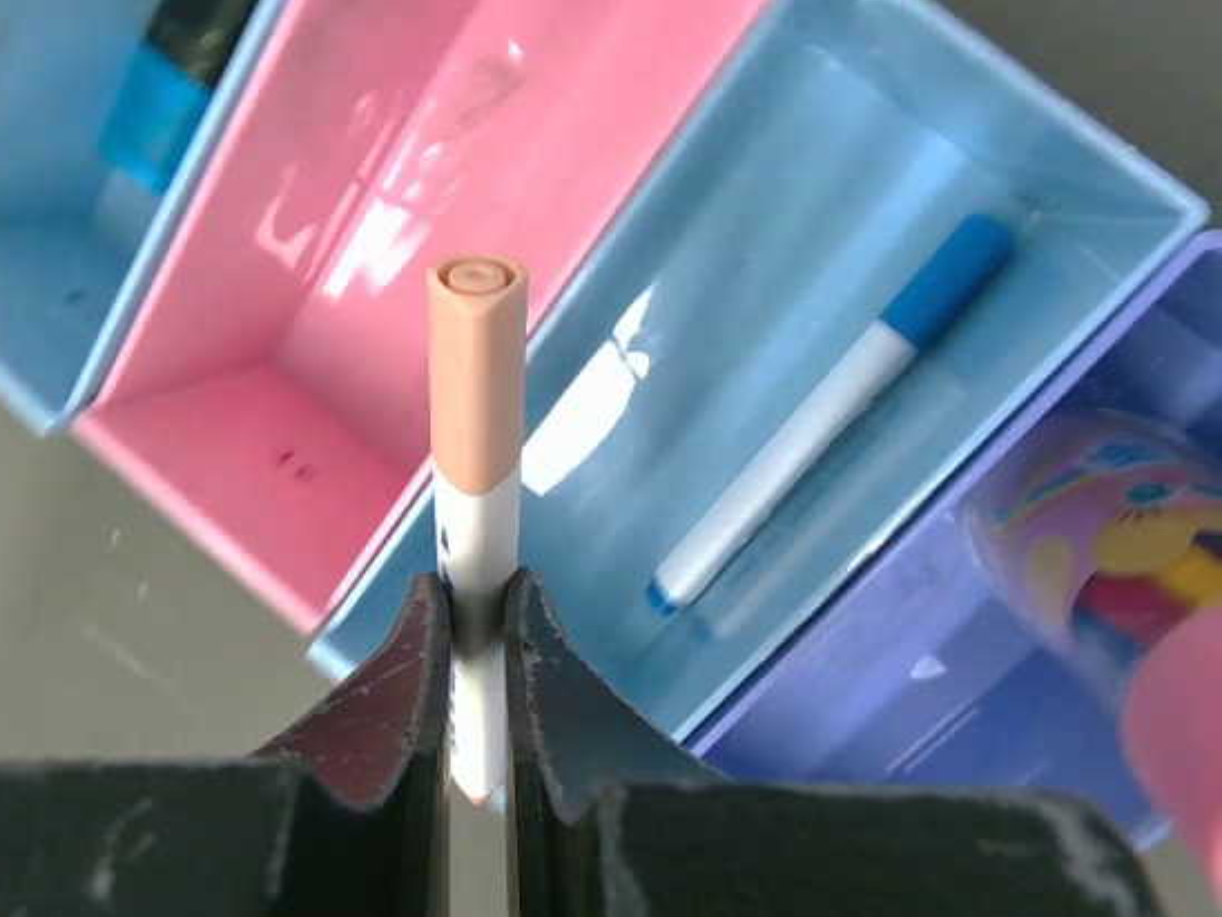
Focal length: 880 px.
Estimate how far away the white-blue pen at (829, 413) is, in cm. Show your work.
Physical size: about 12.3 cm
Edge pixels: (656, 607), (1000, 223)
Apparent size = sqrt((1000 - 656)^2 + (607 - 223)^2) = 516 px
Depth = focal length * physical size / apparent size = 880 * 12.3 / 516 = 21.0 cm
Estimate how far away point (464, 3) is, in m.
0.21
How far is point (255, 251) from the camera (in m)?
0.21
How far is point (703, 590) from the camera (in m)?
0.23
